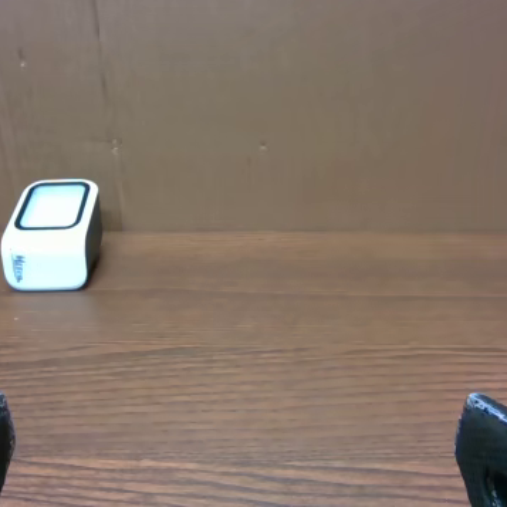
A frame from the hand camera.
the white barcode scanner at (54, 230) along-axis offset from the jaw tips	38.2 centimeters.
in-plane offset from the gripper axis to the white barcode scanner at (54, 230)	19.2 centimeters left and 11.5 centimeters down.
